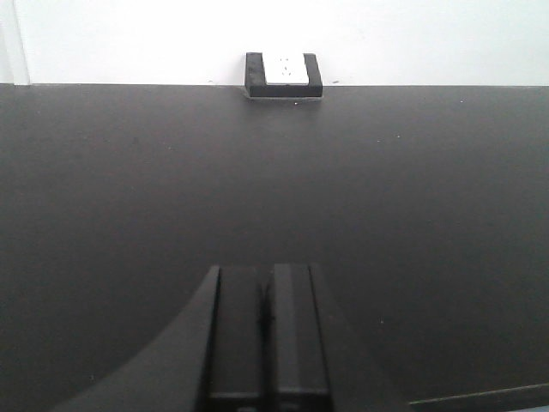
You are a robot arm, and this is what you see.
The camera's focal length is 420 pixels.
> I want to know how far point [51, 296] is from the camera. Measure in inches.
Looks like 13.0 inches.
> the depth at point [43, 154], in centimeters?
55.5 centimeters or so.
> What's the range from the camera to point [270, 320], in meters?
0.093 meters, roughly.
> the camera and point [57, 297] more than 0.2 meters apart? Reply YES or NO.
YES
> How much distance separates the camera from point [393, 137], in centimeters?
About 66.9 centimeters.
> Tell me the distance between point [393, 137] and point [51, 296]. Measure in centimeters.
Looks like 52.4 centimeters.
